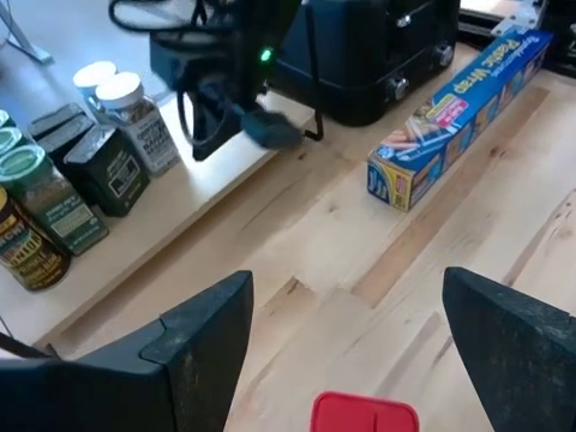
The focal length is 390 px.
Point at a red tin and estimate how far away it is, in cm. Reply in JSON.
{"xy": [365, 412], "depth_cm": 23.9}
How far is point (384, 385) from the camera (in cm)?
32.6
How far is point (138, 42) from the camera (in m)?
2.990
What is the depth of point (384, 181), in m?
0.427
